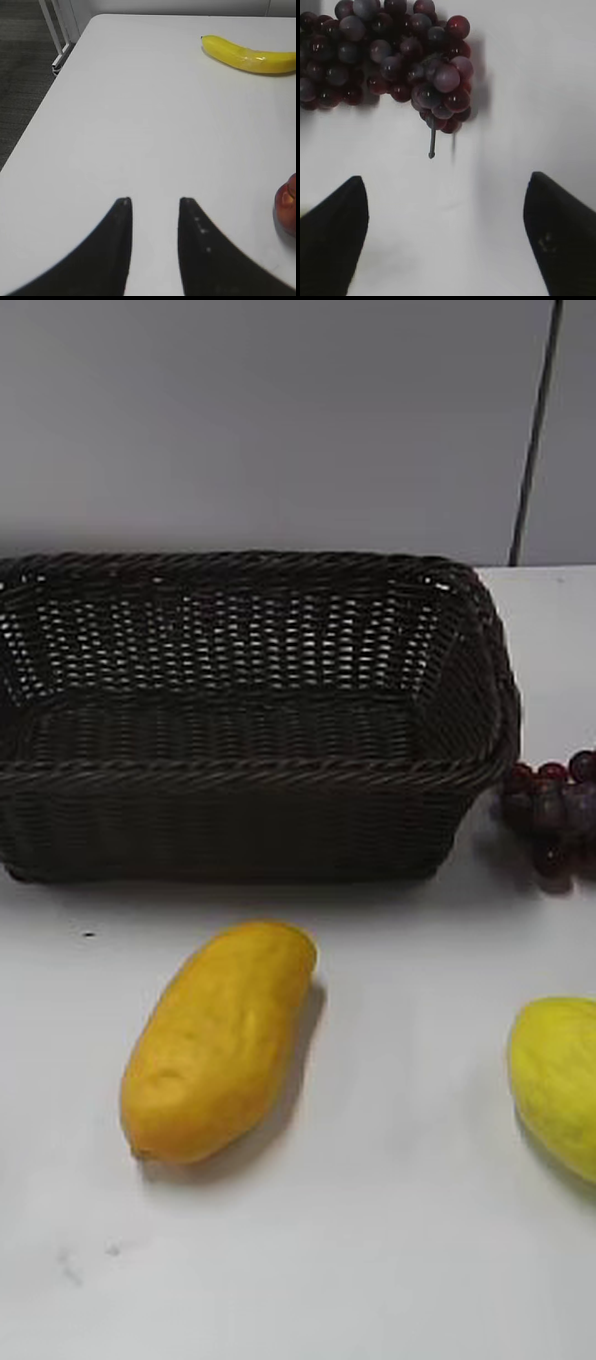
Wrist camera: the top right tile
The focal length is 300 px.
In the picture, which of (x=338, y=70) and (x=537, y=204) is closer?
(x=537, y=204)

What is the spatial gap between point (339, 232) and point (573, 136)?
0.228 meters

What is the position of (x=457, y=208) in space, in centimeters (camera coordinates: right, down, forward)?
(0.9, 5.5, 27.9)

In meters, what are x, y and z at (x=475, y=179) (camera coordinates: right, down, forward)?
(0.025, 0.029, 0.276)

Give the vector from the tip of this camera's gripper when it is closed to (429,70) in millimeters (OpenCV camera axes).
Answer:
(-12, -75, 85)

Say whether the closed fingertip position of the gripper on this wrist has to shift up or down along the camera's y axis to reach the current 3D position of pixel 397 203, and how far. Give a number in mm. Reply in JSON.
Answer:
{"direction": "down", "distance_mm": 30}

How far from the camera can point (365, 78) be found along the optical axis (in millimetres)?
273

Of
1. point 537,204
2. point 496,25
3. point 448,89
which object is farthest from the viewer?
point 496,25

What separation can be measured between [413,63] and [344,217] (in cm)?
15.8

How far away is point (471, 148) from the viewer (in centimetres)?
27.5

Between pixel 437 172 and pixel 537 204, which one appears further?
pixel 437 172

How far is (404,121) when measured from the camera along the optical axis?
0.910ft

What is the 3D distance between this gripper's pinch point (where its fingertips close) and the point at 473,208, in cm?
16.2

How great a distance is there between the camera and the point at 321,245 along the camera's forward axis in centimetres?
8.3

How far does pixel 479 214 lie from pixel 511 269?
5.7cm

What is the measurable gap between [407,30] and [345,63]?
0.055 metres

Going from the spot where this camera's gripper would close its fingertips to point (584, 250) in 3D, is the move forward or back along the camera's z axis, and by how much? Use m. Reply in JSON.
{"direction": "back", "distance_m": 0.046}

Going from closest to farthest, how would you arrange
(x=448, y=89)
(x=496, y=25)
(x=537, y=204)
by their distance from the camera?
(x=537, y=204) < (x=448, y=89) < (x=496, y=25)

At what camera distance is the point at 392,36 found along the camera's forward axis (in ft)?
0.780

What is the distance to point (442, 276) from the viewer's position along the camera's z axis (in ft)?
0.934

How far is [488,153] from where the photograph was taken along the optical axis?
0.274 m

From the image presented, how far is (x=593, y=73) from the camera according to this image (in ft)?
0.861

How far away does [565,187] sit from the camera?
0.271 m

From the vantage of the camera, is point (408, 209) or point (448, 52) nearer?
point (448, 52)

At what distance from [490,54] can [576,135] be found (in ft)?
0.342

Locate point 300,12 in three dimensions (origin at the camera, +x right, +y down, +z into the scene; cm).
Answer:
(-13.7, -12.6, 27.9)

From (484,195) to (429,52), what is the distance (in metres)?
0.133
